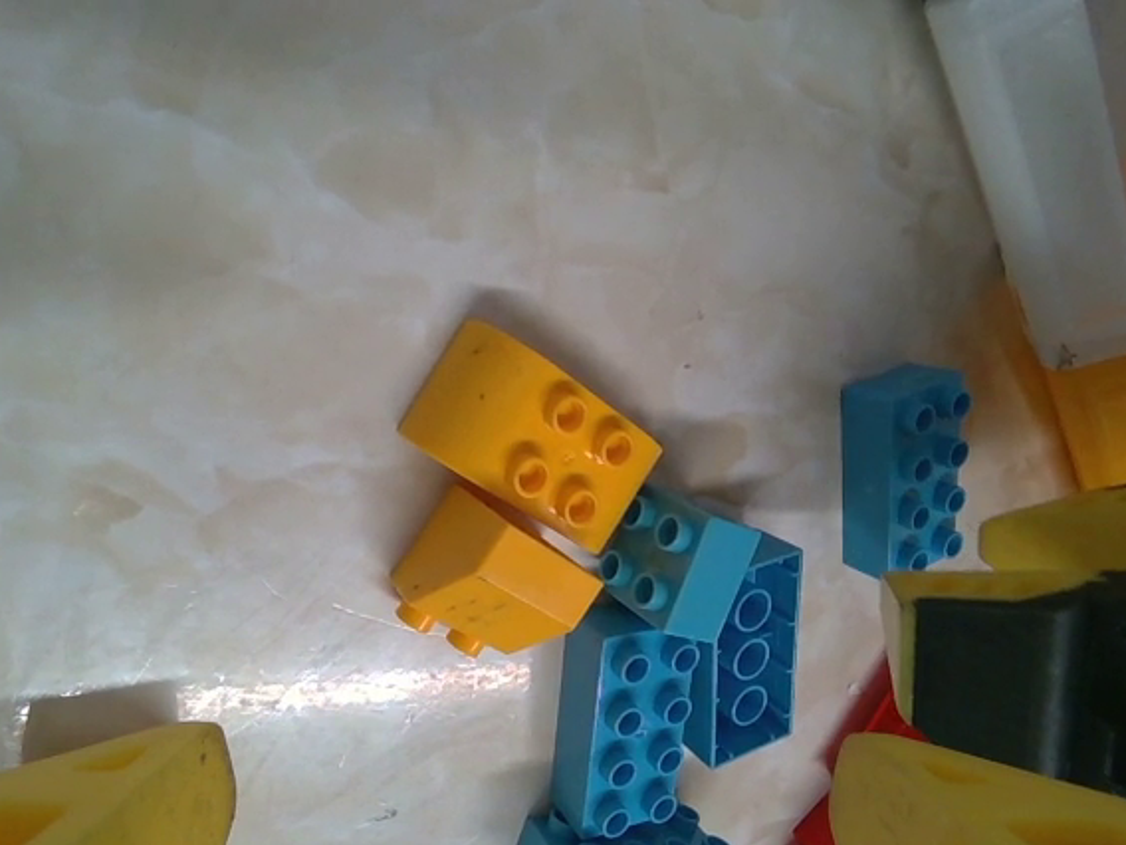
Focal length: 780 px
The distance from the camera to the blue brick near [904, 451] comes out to 23.2 centimetres.
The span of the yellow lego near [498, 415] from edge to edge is 3.1 centimetres.
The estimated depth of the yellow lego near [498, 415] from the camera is 17.2 centimetres.
